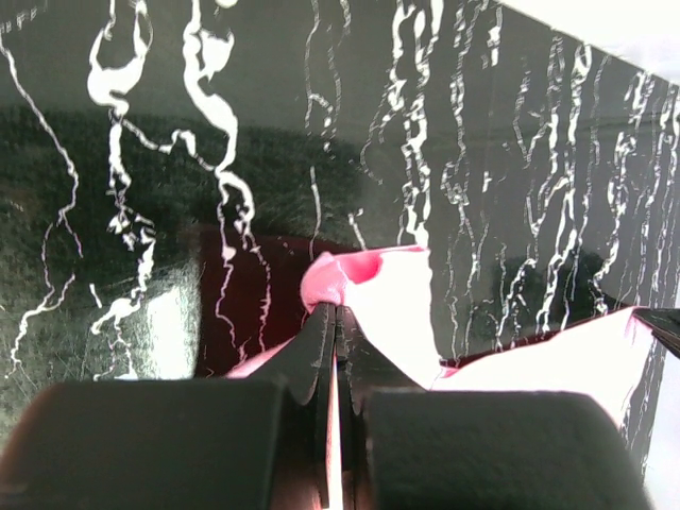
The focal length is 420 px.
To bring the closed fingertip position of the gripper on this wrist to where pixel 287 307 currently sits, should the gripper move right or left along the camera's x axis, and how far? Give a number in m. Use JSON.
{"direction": "left", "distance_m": 0.030}

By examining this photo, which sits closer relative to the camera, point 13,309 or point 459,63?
point 13,309

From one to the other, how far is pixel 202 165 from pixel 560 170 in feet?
1.094

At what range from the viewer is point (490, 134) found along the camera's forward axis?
32.1 cm

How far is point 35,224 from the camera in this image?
0.548 feet

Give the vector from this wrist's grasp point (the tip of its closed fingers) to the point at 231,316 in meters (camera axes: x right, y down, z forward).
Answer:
(-0.057, 0.011, 0.073)

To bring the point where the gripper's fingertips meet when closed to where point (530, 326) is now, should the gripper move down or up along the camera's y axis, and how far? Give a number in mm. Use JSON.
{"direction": "down", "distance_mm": 47}

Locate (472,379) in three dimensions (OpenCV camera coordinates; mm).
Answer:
(112, 103, 353)

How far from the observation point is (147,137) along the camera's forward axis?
18.5cm

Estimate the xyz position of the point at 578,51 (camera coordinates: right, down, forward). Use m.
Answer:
(0.216, -0.189, 0.374)

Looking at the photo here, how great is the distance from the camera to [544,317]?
415 millimetres

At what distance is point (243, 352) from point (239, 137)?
0.115 meters

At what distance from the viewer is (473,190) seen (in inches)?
12.61

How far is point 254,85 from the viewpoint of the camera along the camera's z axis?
20.9 centimetres

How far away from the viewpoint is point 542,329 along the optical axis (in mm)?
416

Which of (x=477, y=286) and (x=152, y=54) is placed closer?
(x=152, y=54)

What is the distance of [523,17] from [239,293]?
0.995ft

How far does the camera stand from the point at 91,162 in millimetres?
175

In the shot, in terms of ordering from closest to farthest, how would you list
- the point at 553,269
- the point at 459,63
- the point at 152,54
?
the point at 152,54, the point at 459,63, the point at 553,269

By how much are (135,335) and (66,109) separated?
102 millimetres

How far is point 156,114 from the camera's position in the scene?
18.6 centimetres

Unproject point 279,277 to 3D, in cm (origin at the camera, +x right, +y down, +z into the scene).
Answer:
(-3.5, 1.1, 23.6)

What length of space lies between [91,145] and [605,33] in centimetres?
41.7

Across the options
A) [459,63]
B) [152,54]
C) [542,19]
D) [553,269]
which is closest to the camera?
[152,54]

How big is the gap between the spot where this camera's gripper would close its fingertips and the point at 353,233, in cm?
11.7

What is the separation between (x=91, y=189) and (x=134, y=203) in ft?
0.057

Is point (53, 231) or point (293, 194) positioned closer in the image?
point (53, 231)
